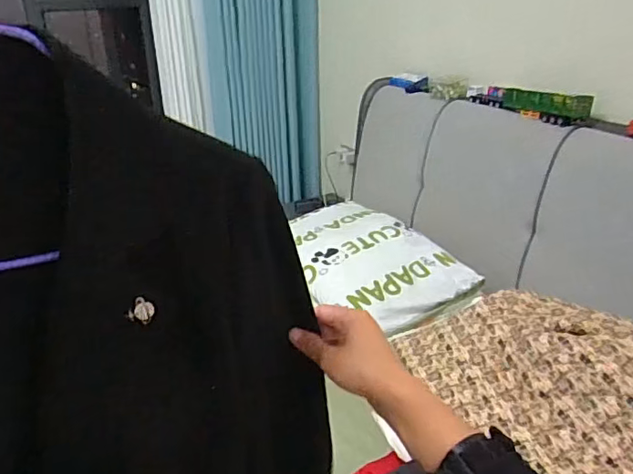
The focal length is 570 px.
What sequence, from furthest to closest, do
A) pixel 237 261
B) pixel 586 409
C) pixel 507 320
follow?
pixel 507 320 > pixel 586 409 > pixel 237 261

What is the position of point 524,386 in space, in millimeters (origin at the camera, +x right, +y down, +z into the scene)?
(297, 213, 807)

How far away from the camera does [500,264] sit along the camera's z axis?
1.569m

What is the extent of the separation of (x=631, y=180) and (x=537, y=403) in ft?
2.823

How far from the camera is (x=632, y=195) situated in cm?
139.7

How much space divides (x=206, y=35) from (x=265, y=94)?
0.350m

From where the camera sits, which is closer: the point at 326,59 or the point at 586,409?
the point at 586,409

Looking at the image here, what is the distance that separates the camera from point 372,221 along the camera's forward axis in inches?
65.25

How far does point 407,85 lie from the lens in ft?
6.341

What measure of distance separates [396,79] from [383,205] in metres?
0.447

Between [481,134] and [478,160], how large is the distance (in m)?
0.079

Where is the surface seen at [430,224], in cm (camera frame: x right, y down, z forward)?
(36.9, -4.0, 183.8)

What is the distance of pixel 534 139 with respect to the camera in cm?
147.3

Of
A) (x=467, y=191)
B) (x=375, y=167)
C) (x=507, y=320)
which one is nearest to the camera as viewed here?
(x=507, y=320)

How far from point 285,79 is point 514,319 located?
1.895 meters

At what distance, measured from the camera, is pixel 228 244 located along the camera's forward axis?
1.370 feet

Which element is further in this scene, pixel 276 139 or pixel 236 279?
pixel 276 139

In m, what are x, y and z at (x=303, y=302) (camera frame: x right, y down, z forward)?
(-0.011, 0.057, 0.491)

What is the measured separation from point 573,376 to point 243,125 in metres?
2.007

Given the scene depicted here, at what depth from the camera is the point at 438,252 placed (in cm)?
153.5

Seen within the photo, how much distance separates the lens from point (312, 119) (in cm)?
264.1

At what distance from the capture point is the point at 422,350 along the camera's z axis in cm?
93.7
